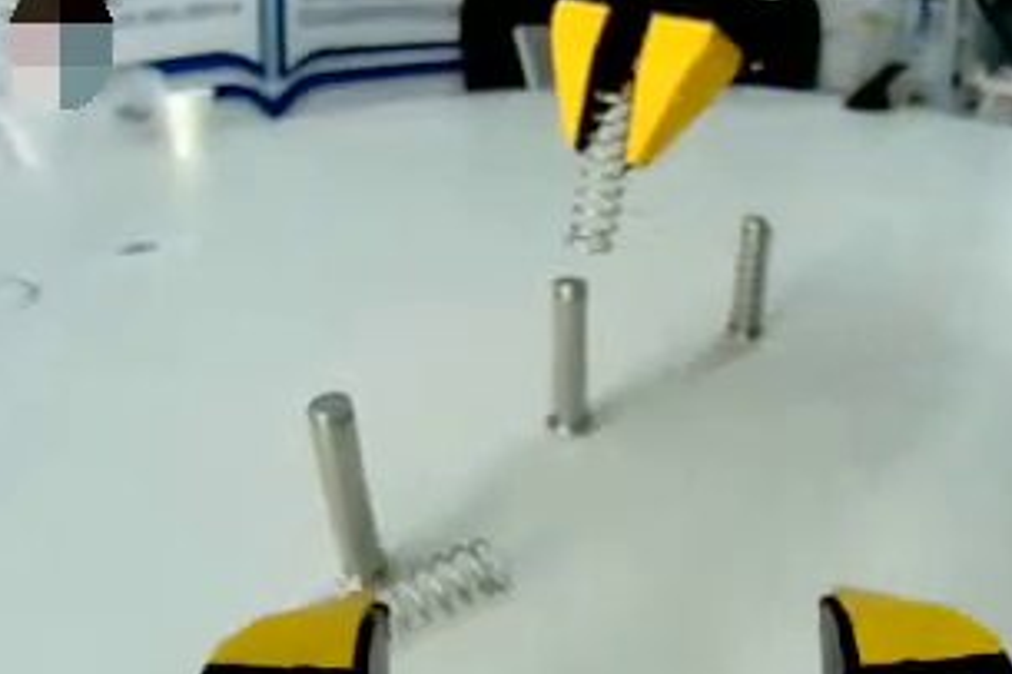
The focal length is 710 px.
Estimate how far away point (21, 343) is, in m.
0.290
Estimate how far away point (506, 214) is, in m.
0.531
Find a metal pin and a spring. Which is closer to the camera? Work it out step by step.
Metal pin: at (333, 436), depth ≈ 15.5 cm
Spring: at (598, 197), depth ≈ 21.6 cm
Compare the depths: 15.5 < 21.6
Answer: metal pin
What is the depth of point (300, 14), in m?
2.137
